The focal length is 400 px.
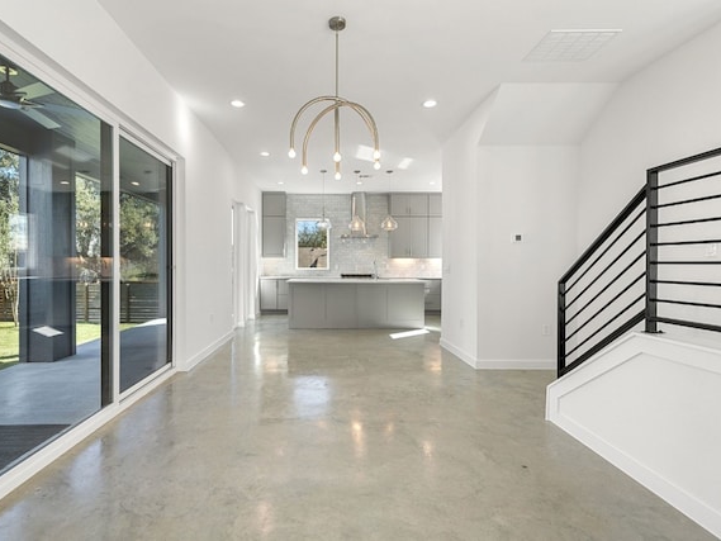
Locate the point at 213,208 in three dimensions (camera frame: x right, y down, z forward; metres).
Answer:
(-2.08, -0.88, 5.69)

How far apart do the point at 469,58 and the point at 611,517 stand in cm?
351

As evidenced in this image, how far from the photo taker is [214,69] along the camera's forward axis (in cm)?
374

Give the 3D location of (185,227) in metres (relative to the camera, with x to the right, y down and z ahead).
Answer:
(-2.00, -0.49, 4.60)

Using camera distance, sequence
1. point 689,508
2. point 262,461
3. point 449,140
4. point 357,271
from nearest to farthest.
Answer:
1. point 689,508
2. point 262,461
3. point 449,140
4. point 357,271

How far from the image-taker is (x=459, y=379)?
4.33 meters

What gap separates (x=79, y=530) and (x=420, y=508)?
1.60m

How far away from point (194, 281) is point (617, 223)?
435cm

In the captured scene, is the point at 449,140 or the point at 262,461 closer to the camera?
the point at 262,461

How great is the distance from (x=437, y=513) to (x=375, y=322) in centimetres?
585

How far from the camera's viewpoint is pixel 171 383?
416 cm

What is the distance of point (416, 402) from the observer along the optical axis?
360 centimetres

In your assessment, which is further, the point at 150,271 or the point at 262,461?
the point at 150,271

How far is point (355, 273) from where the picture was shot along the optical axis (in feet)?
33.2

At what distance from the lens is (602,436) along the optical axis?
264cm

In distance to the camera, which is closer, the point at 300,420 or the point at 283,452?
the point at 283,452

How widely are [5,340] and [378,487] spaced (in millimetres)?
2176

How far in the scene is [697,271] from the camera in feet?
10.5

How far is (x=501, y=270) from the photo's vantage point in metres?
4.82

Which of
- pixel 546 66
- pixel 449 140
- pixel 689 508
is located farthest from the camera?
pixel 449 140

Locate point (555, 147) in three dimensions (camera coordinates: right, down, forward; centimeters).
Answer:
(232, -146, 480)

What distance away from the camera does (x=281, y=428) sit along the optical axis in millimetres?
3011

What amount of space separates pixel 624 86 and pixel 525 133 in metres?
0.99
